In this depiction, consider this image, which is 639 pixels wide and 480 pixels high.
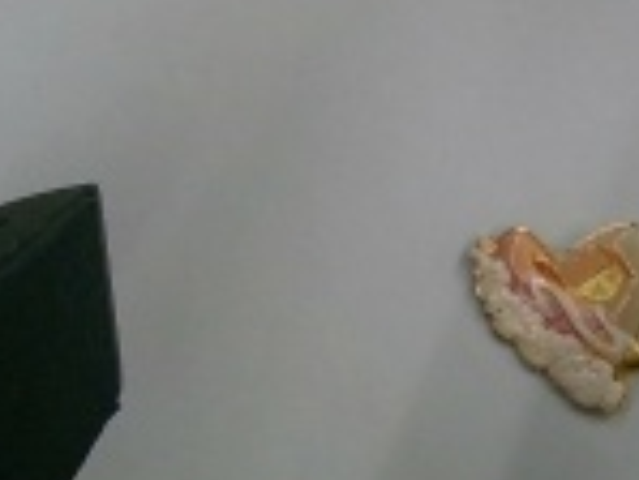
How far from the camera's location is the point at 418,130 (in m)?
0.19

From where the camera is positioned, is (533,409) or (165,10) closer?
(533,409)

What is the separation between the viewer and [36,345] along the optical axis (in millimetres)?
82

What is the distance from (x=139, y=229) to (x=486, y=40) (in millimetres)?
82

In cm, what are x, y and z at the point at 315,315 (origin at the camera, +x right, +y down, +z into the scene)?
(0.0, 1.3, 17.4)

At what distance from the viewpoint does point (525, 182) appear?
18.3cm

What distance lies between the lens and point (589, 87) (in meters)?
0.19

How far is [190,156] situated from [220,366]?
0.04 meters

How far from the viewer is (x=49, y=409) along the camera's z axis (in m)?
0.08

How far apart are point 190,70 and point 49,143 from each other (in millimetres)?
31

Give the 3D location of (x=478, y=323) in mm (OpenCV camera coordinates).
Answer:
(29, 15, 171)

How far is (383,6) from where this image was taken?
0.20 metres

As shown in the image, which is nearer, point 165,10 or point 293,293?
point 293,293

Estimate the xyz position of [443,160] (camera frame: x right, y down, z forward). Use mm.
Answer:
(25, -16, 186)

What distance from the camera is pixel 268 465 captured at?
16.4cm

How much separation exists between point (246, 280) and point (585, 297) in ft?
0.20

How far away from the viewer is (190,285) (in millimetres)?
178

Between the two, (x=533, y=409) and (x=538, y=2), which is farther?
(x=538, y=2)

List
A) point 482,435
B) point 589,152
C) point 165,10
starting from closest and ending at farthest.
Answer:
1. point 482,435
2. point 589,152
3. point 165,10

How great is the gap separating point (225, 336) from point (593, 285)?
6.7 cm

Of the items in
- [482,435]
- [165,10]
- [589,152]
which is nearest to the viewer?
[482,435]

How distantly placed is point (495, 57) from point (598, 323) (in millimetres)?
65

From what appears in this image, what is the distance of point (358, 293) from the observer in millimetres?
175
